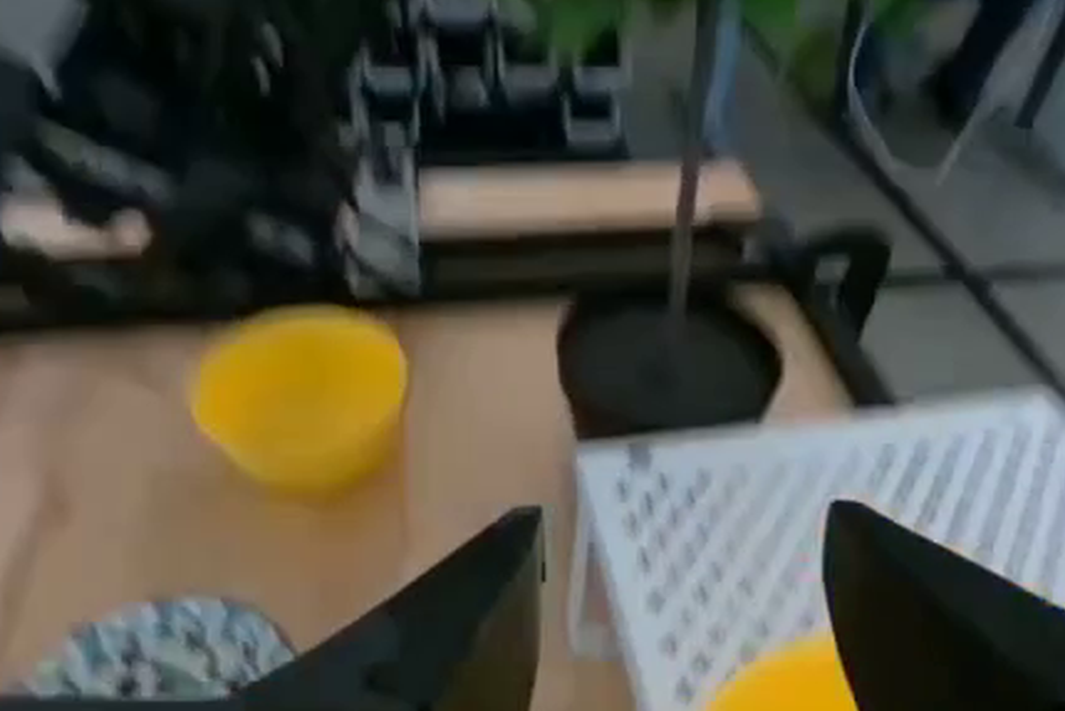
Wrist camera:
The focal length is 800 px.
1. How wide is the yellow bowl near (303, 377) where the fingers would close on it? A rough figure will do. Don't use digits.
eleven centimetres
2. Give me the depth of the white perforated rack. A rough figure will do. Don't use digits.
thirty-three centimetres
